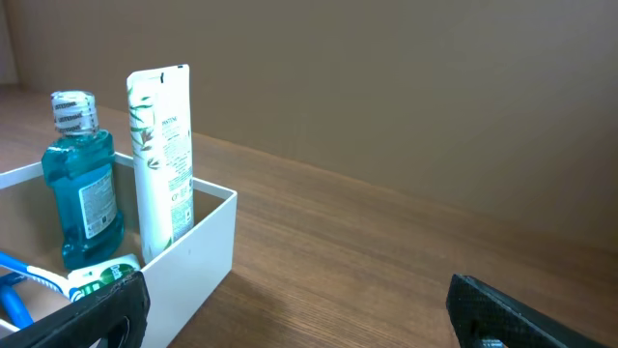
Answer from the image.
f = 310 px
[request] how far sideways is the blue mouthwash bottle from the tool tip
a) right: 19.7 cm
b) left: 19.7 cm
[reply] b
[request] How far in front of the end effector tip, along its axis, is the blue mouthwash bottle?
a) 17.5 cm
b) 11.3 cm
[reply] a
